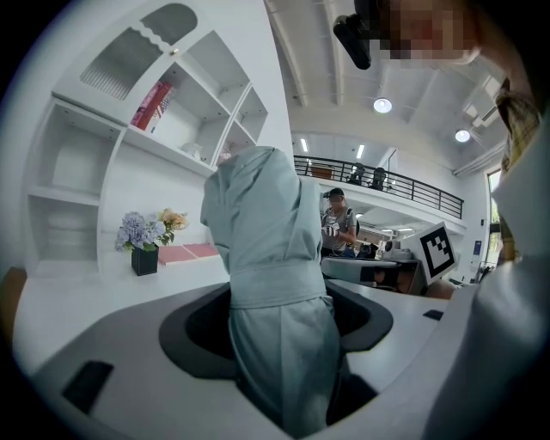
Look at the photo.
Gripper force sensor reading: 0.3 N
how far away is the spot at pixel column 271, row 259 from the point at column 314, row 209
Roughly is fine.
5 centimeters

The spot at pixel column 271, row 259 is how far from the camera? Roughly is fine.
9 centimeters

Is the camera more than 20 centimeters away from the point at column 244, row 173? True or false?
false

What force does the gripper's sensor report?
0.3 N

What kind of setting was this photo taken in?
It was taken indoors, in a bright, high-ceilinged room with a railed upper level.

Is the camera more than 800 centimeters away from the point at column 312, row 143? True or false?
false

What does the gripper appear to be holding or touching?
A pale grey-green piece of fabric

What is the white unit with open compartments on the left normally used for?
It is normally used for storing and displaying things.

